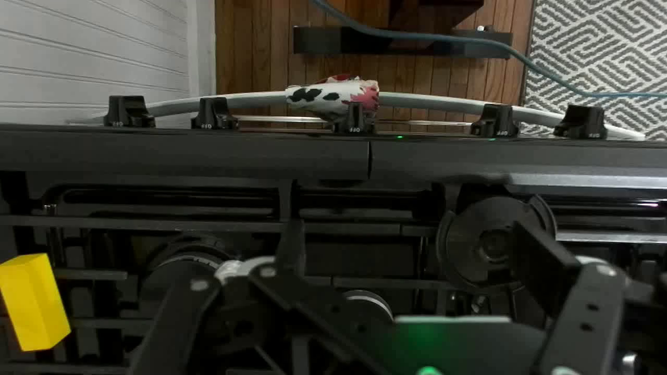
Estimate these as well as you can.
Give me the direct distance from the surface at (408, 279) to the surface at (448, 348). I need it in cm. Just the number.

27.2

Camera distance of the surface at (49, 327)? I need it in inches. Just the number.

13.4

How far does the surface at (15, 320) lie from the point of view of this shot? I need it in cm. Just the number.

33.2

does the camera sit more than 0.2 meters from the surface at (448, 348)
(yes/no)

no

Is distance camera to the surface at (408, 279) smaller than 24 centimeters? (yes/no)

no

